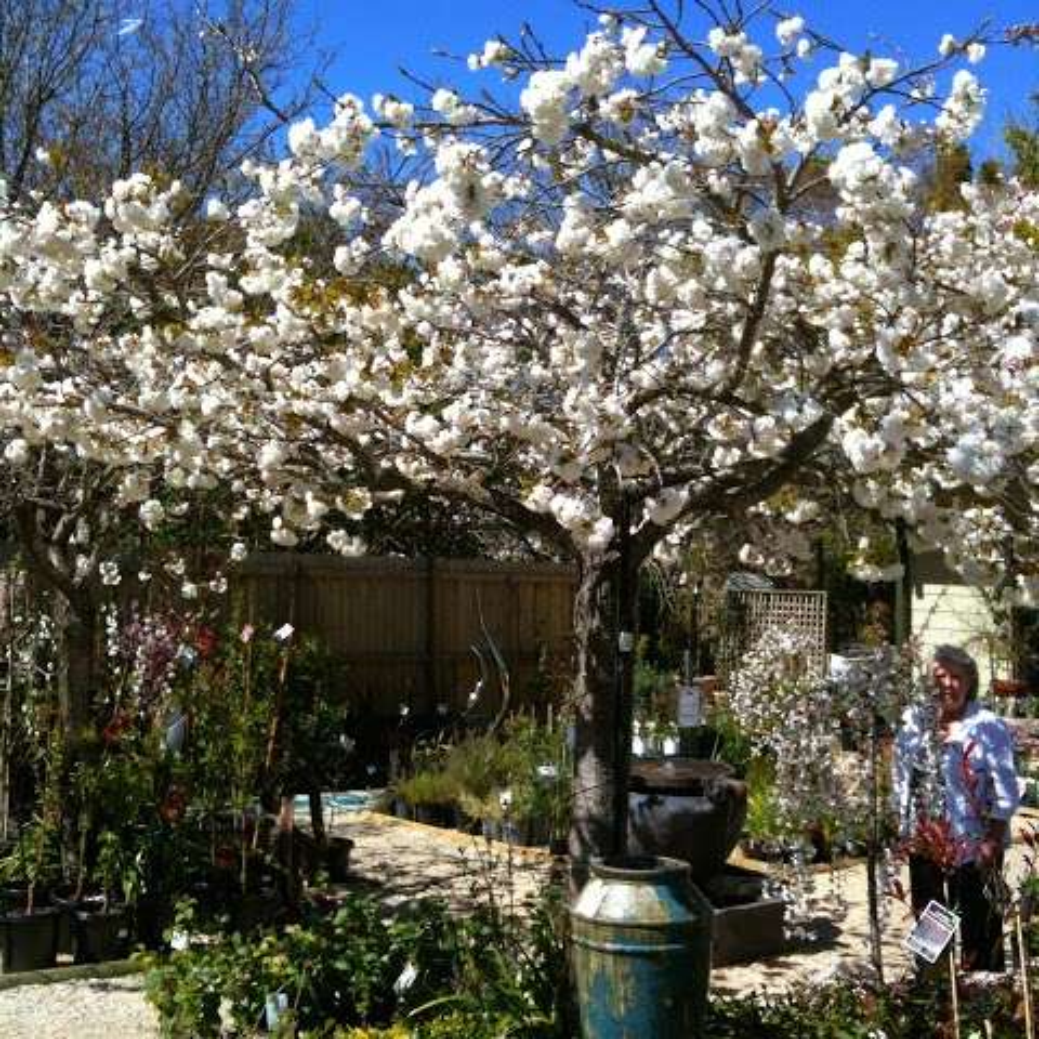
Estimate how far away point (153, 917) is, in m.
6.70
